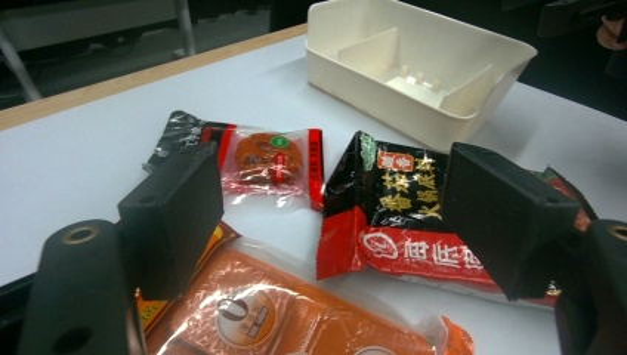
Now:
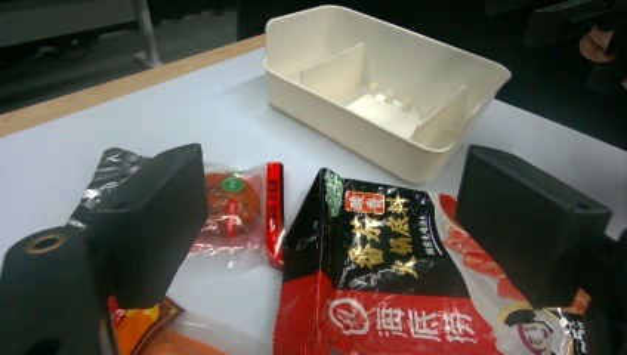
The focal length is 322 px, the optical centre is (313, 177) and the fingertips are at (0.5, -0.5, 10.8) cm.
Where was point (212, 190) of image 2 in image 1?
[262, 145]
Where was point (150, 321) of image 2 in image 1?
[216, 238]
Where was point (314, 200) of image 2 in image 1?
[350, 156]
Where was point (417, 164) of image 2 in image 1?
[444, 131]
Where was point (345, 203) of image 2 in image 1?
[377, 161]
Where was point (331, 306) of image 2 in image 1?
[365, 237]
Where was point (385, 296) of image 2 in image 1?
[412, 233]
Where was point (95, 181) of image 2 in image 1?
[165, 136]
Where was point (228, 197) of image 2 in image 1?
[276, 151]
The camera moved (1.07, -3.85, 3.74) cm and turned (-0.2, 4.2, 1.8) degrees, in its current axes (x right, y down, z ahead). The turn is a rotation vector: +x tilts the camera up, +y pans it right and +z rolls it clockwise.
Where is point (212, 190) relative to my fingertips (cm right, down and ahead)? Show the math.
In image 1: (262, 145)
Lens distortion: small
With the camera's turn undone = (262, 145) rotated by (0.2, -4.2, -1.8) degrees = (236, 145)
Parallax in y = 145 − 190 = -45 px
Pixels from centre = 145 − 177 = -32 px
Depth = (focal length × move down − pixels from centre × move ahead) / parallax = (322 × (-3.85) − (-32) × 3.74) / (-45) = (-1239.7 − (-119.68)) / (-45) = -1120.02 / (-45) = 24.9 cm
Right of the camera = (x − centre x) × depth / focal length = (212 − 313) × 24.9 / 322 = -7.8 cm
Down from the camera = (y − centre y) × depth / focal length = (190 − 177) × 24.9 / 322 = 1.0 cm
Offset = (right, down, depth) − fingertips = (-7.8, 1.0, 24.9) − (0.5, -0.5, 10.8) = (-8.3, 1.5, 14.1) cm
Would closing now pinch that exact spot? no
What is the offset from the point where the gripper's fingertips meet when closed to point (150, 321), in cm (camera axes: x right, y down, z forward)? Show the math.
In image 1: (216, 238)
Lens distortion: small
With the camera's turn undone = (216, 238) rotated by (0.2, -4.2, -1.8) degrees = (192, 242)
Parallax in y = 242 − 321 = -79 px
Pixels from centre = 242 − 177 = 65 px
Depth = (focal length × move down − pixels from centre × move ahead) / parallax = (322 × (-3.85) − 65 × 3.74) / (-79) = (-1239.7 − 243.1) / (-79) = -1482.8 / (-79) = 18.8 cm
Right of the camera = (x − centre x) × depth / focal length = (150 − 313) × 18.8 / 322 = -9.5 cm
Down from the camera = (y − centre y) × depth / focal length = (321 − 177) × 18.8 / 322 = 8.4 cm
Offset = (right, down, depth) − fingertips = (-9.5, 8.4, 18.8) − (0.5, -0.5, 10.8) = (-10.0, 8.9, 8.0) cm
Would closing now pinch that exact spot? no
